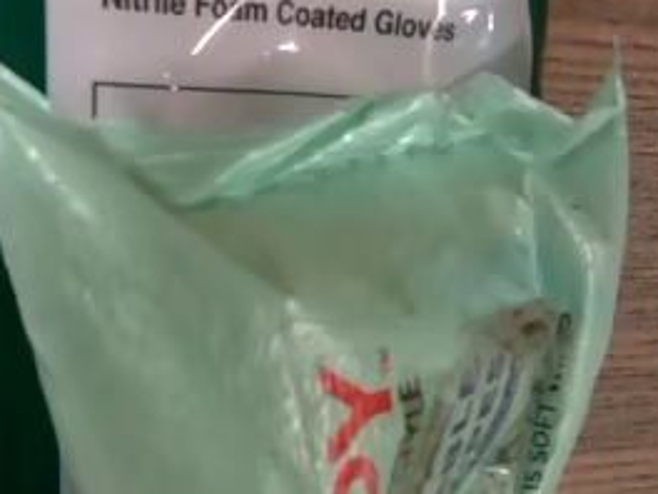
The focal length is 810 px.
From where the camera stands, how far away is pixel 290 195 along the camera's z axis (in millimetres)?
88

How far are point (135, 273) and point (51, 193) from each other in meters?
0.011

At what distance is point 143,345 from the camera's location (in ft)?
0.220

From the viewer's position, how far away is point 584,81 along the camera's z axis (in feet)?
0.393

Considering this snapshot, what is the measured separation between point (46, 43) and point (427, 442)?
6.1cm

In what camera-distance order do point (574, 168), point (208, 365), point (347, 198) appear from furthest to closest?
point (574, 168) → point (347, 198) → point (208, 365)

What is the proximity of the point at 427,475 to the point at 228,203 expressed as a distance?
3.6 cm

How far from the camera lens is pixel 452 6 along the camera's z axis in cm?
10.9

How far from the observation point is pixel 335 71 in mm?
105

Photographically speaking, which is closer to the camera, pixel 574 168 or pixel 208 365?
pixel 208 365

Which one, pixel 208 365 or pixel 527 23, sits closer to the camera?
pixel 208 365

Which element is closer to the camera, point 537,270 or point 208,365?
point 208,365

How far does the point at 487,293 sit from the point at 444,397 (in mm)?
15

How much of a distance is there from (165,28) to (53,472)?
0.055 meters

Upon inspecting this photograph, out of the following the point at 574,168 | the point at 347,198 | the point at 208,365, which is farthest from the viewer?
the point at 574,168

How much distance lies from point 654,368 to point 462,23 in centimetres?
6.4

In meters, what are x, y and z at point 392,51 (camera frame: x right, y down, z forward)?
(0.008, -0.025, 0.107)

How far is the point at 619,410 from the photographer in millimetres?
131

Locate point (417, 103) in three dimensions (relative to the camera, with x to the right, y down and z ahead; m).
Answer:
(0.011, -0.018, 0.103)

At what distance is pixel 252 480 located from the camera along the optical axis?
0.067m

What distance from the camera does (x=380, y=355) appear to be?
7.5 cm

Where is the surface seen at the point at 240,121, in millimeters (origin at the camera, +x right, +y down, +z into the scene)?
(-11, -15, 102)

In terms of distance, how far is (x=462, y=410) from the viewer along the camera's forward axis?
0.299 feet
